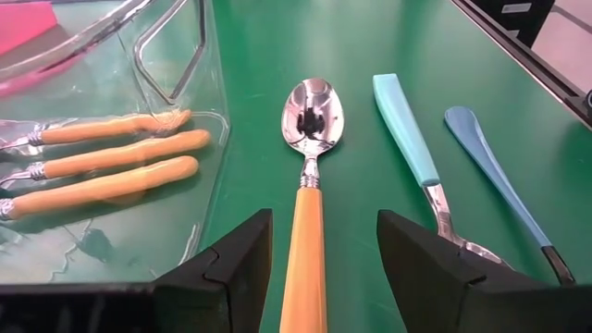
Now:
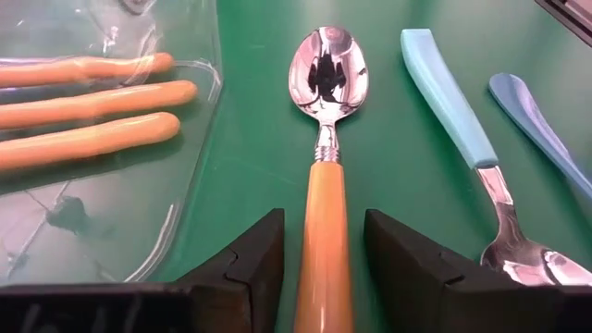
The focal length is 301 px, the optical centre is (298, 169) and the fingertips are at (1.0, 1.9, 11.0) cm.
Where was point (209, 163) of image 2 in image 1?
[221, 193]
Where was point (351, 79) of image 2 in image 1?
[328, 122]
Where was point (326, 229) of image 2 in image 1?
[303, 239]
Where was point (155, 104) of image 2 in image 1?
[179, 149]
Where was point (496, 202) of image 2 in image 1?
[438, 211]
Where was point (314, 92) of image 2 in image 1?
[301, 133]
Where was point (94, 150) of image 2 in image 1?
[132, 188]
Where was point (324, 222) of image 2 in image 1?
[304, 236]
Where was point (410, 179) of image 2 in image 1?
[375, 198]
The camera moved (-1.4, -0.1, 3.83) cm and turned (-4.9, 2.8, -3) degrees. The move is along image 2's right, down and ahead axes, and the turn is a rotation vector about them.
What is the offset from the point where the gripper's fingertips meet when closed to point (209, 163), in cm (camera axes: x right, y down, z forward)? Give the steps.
Same point in image 1: (221, 193)
Lens distortion: small
Corrected for the turn = (221, 193) rotated by (4.9, -2.8, 3) degrees = (205, 163)
Disparity in x = 205 − 209 = -4 px, too small to triangulate
Depth ≈ 13.0 cm
Right of the camera = (x − centre x) × depth ÷ focal length = (209 − 298) × 13.0 ÷ 301 = -3.8 cm
Down from the camera = (y − centre y) × depth ÷ focal length = (163 − 169) × 13.0 ÷ 301 = -0.3 cm
Offset = (right, down, depth) − fingertips = (-3.8, -0.3, 13.0) − (1.0, 1.9, 11.0) = (-4.8, -2.2, 2.0) cm
Between the fingers? no
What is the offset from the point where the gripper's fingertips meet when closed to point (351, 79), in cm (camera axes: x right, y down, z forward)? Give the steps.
Same point in image 1: (328, 122)
Lens distortion: small
Corrected for the turn = (328, 122) rotated by (4.9, -2.8, 3) degrees = (317, 97)
Disparity in x = 317 − 351 = -34 px
Pixels from centre = 317 − 298 = 19 px
Depth = (focal length × move right − pixels from centre × move ahead) ÷ disparity = (301 × (-1.4) − 19 × 3.83) ÷ (-34) = (-421.4 − 72.77) ÷ (-34) = -494.17 ÷ (-34) = 14.5 cm
Right of the camera = (x − centre x) × depth ÷ focal length = (351 − 298) × 14.5 ÷ 301 = 2.6 cm
Down from the camera = (y − centre y) × depth ÷ focal length = (79 − 169) × 14.5 ÷ 301 = -4.3 cm
Offset = (right, down, depth) − fingertips = (2.6, -4.3, 14.5) − (1.0, 1.9, 11.0) = (1.6, -6.2, 3.5) cm
Between the fingers? no
